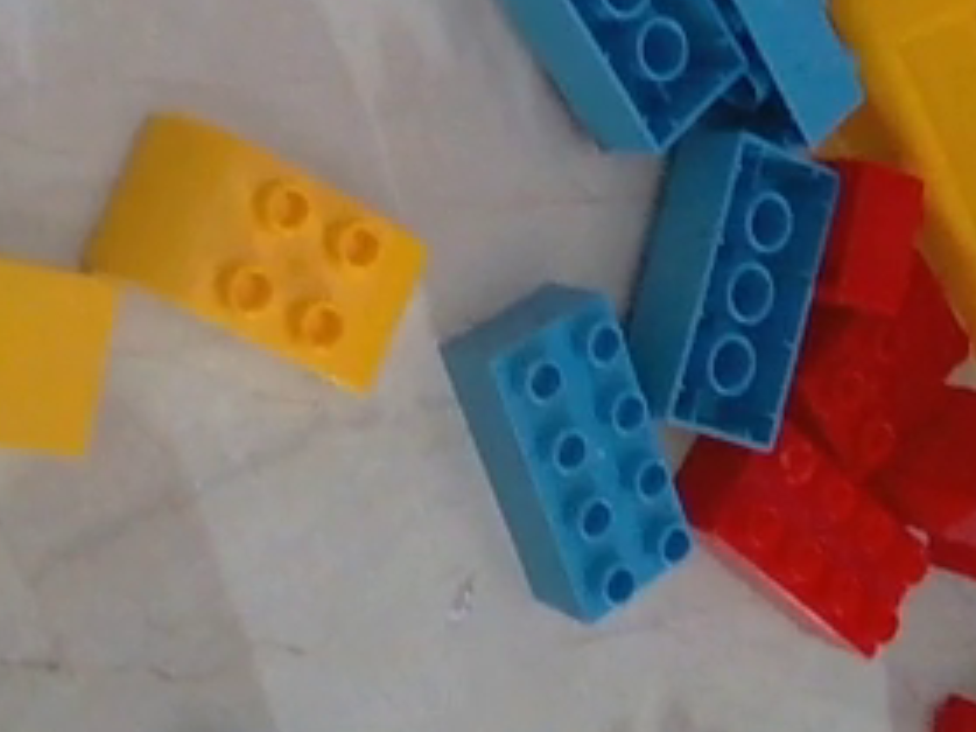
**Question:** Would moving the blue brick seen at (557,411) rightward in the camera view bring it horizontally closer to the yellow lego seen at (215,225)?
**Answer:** No

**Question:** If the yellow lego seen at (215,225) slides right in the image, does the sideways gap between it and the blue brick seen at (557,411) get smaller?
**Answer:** Yes

